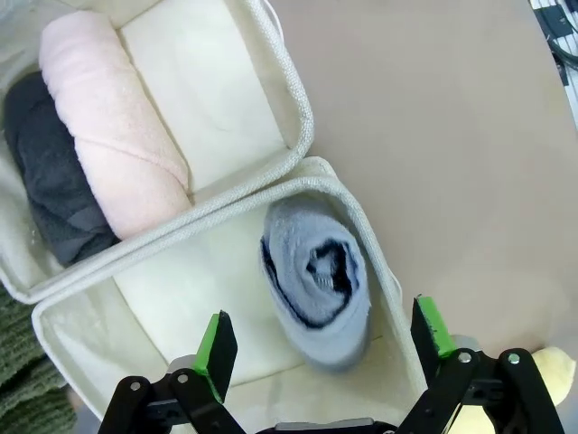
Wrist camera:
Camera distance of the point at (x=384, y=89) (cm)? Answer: About 29.8 cm from the camera.
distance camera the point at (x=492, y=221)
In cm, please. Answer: It's roughly 34.6 cm from the lens.
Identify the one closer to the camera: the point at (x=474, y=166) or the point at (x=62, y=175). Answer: Pretty sure it's the point at (x=62, y=175).
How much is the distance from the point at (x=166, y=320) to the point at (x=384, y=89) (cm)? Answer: They're about 31.9 cm apart.
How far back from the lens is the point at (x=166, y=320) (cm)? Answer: It's 31.0 cm away.
